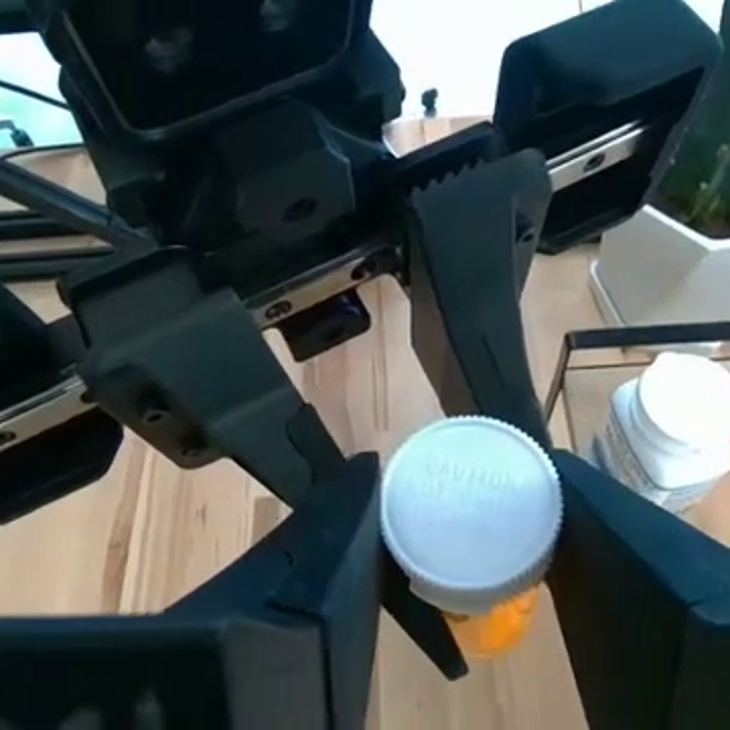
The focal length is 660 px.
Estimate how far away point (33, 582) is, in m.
0.45
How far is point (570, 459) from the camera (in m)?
0.10
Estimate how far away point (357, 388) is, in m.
0.53
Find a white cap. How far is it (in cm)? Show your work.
Pixel: (475, 505)
Endpoints: (426, 428), (517, 593)
Apparent size = √((517 − 426)² + (593 − 428)²) = 188 px
Real size ≈ 2.7 cm
Depth = focal length × real size / apparent size = 660 × 2.7 / 188 = 9.5 cm
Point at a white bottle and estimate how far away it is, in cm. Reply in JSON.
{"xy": [676, 414], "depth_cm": 24.7}
